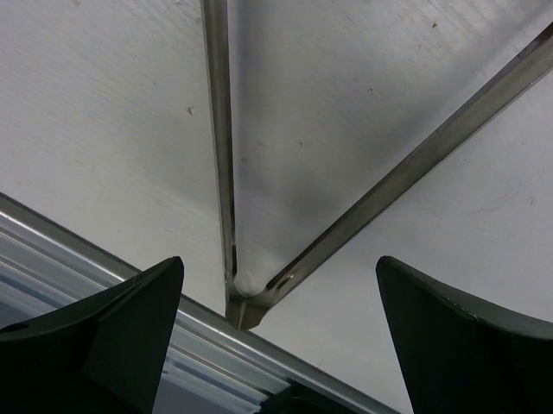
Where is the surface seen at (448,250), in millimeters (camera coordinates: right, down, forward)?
(85, 20, 174)

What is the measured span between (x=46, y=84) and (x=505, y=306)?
0.262m

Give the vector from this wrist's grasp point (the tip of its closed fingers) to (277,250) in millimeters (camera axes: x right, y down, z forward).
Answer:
(-2, 3, 41)

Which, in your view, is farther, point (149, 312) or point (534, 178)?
point (534, 178)

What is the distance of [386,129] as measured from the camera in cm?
14.2

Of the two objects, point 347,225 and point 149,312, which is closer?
point 149,312

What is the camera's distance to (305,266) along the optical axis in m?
0.191

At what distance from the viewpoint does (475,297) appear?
0.098 m

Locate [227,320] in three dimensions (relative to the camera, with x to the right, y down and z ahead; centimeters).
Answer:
(-3.6, 7.0, 21.8)

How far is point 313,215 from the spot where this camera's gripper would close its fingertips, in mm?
33

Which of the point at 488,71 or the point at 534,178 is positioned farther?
the point at 534,178

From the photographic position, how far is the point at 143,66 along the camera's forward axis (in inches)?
5.52

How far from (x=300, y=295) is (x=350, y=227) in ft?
0.202

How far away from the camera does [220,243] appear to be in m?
0.193

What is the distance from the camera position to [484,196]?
6.06 inches

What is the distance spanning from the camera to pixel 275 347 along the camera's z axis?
24.7 cm

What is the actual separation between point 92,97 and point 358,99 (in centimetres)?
11.7

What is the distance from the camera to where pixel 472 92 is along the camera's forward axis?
12.9 centimetres

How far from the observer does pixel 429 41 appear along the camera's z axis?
12.1 centimetres

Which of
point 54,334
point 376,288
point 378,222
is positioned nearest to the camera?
point 54,334

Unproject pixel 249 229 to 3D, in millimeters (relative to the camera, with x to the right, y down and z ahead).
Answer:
(-18, 9, 184)

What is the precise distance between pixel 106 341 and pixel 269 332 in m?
0.164

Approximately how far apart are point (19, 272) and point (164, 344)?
171 millimetres

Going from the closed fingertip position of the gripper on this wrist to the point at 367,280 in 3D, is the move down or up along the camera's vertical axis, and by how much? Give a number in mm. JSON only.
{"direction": "down", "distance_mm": 21}

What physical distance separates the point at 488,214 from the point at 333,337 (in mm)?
126

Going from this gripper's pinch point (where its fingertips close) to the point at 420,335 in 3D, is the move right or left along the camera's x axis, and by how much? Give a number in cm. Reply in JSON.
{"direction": "right", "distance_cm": 4.5}

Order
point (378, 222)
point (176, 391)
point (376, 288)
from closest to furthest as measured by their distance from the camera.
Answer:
point (378, 222), point (376, 288), point (176, 391)
